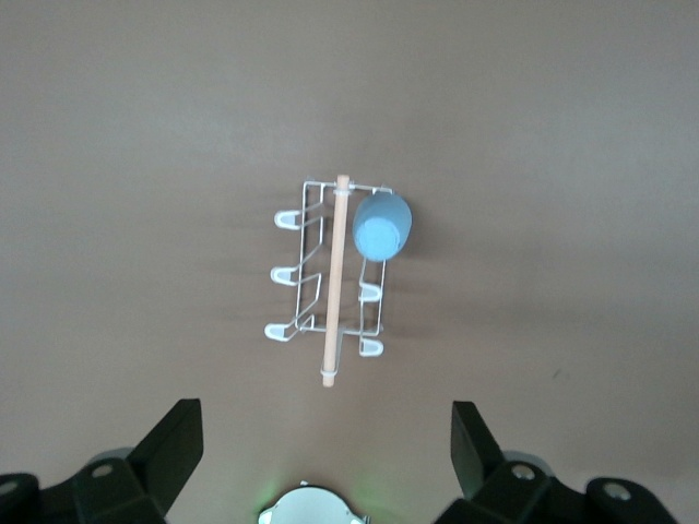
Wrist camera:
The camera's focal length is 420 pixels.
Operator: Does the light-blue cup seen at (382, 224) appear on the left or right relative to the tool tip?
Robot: right
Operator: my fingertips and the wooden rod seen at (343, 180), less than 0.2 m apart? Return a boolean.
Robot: false
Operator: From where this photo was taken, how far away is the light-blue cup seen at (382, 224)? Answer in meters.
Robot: 0.482
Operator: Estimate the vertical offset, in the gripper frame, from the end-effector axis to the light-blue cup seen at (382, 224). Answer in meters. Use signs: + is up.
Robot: 0.082
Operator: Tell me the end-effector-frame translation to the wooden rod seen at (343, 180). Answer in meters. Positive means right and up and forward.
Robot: -0.001, 0.130, 0.312
